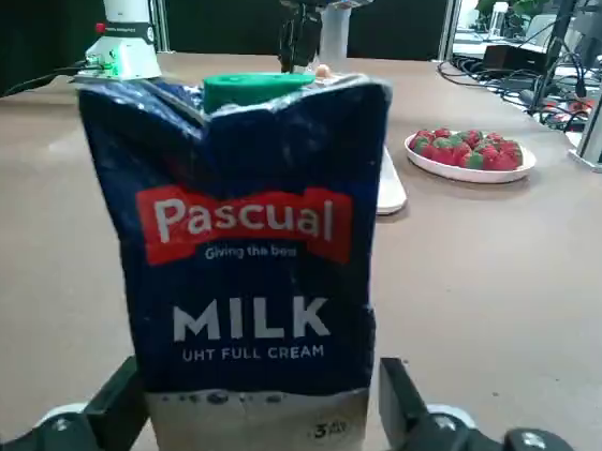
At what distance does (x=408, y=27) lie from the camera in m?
1.525

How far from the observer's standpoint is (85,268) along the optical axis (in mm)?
361

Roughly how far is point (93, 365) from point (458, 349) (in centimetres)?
24.7

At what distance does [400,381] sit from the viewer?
0.124 m

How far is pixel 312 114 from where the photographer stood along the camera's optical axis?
83 mm

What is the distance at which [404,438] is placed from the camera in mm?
113

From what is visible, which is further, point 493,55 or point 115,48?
point 493,55

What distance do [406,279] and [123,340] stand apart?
23.1cm

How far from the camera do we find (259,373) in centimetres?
11.8

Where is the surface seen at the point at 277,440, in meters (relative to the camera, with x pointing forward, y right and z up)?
(0.130, -0.007, -0.067)

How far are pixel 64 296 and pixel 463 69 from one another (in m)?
1.455

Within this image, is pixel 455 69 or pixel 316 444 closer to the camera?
pixel 316 444

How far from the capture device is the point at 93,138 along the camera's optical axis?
0.088 meters

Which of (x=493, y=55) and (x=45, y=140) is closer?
(x=45, y=140)

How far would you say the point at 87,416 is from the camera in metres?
0.103

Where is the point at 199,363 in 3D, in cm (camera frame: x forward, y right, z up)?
(11.7, -2.9, -3.9)

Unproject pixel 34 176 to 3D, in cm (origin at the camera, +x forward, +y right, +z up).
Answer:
(53.4, -35.1, 6.5)

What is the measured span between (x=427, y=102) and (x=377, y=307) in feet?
2.616

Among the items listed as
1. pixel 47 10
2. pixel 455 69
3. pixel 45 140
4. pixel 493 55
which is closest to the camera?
pixel 45 140

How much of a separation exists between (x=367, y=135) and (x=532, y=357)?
0.275 m

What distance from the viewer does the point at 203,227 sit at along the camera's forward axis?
9.8cm

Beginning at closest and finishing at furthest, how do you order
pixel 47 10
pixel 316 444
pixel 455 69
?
pixel 316 444, pixel 47 10, pixel 455 69
